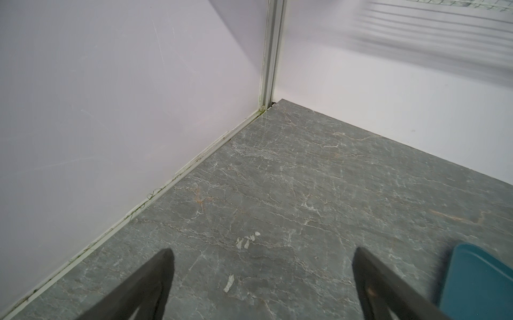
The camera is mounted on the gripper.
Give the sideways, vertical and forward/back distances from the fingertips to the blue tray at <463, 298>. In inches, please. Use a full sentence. Along the gripper's own axes, the blue tray is offset from the fingertips by 10.2 inches right, 6.4 inches down and 2.5 inches forward.
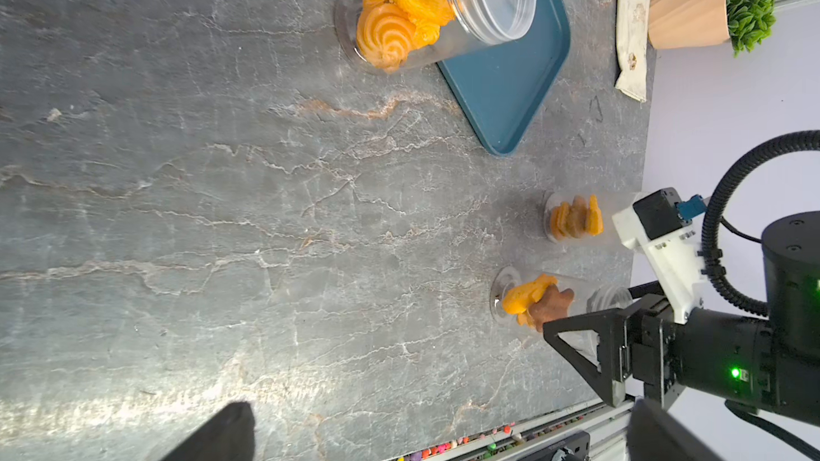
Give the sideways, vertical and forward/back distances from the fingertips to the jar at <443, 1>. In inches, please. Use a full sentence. Along the gripper's own axes, the jar at <443, 1> is offset from the fingertips by 0.3 inches right, 3.6 inches up and 6.8 inches forward.
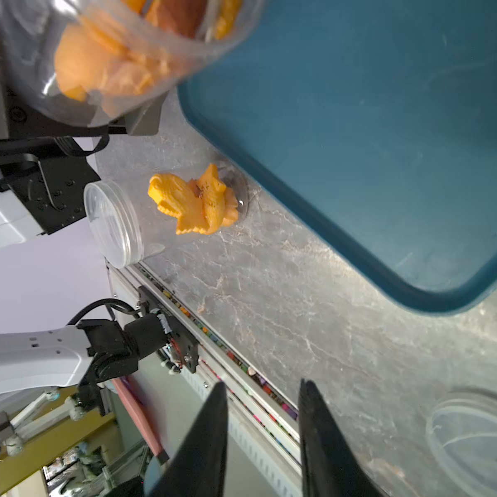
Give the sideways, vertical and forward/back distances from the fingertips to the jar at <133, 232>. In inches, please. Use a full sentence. Along the gripper's own axes, the jar at <133, 232> is offset from the fingertips by 3.7 inches left, 0.1 inches up and 4.8 inches forward.
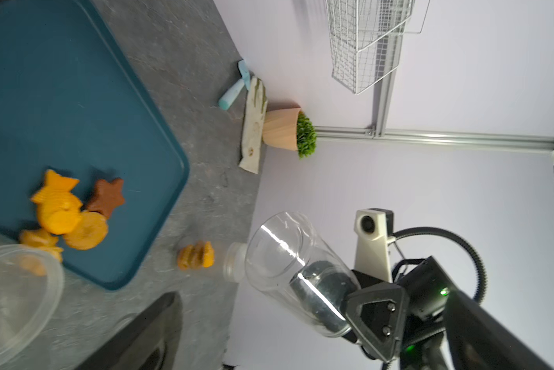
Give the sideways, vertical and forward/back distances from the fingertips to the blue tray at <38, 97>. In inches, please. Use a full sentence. Along the gripper's own axes, the blue tray is offset from the fingertips by 10.4 inches left, 0.8 inches up and 7.7 inches forward.
